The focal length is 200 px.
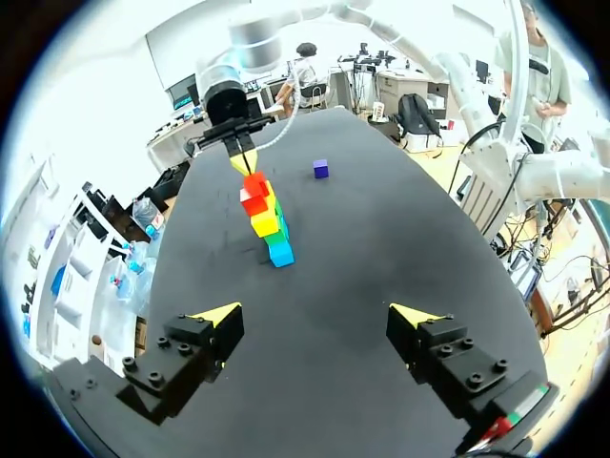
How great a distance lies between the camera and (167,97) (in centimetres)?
208.8

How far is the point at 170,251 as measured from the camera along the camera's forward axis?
392 millimetres

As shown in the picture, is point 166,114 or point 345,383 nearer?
point 345,383

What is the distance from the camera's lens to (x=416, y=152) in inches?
67.49

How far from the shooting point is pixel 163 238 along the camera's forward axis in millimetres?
429

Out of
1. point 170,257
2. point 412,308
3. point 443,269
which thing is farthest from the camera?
point 170,257

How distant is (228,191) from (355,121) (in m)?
0.493

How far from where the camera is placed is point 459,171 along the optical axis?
4.838 feet

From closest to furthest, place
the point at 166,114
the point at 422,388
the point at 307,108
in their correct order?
the point at 422,388 < the point at 307,108 < the point at 166,114

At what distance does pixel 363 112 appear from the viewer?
242.5 cm

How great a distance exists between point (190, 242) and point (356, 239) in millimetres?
361

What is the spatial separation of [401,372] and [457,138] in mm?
2578

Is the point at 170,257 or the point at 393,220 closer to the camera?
the point at 393,220

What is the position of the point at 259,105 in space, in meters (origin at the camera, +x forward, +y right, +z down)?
(2.019, -0.660, -1.551)

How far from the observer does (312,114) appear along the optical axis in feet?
2.438

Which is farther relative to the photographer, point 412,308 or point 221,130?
point 221,130

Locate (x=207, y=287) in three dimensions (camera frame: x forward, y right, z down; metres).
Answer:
(0.316, -0.193, 0.098)

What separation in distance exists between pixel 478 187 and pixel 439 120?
184.9 cm

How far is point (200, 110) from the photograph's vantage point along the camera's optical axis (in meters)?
1.934

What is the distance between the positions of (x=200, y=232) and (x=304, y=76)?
198.8 cm

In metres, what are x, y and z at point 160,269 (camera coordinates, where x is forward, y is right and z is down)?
(0.363, -0.358, 0.085)

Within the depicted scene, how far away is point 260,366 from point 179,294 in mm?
220

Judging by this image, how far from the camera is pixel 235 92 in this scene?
237mm
